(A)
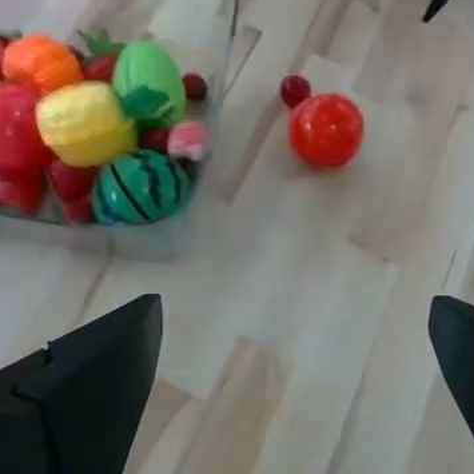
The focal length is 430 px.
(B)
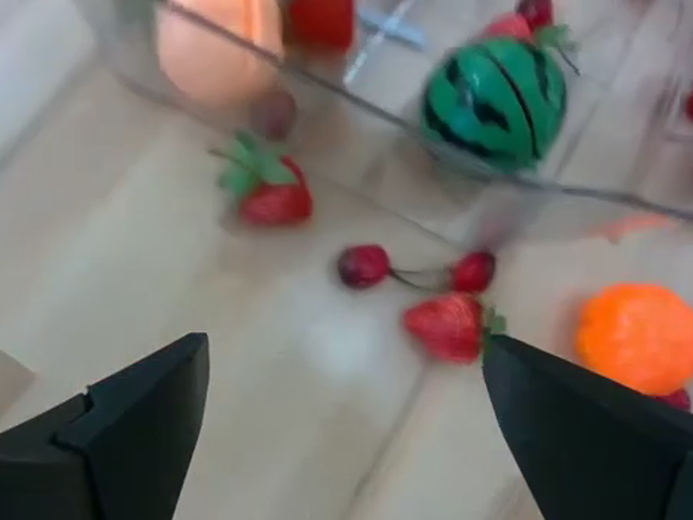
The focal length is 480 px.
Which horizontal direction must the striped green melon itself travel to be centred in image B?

left

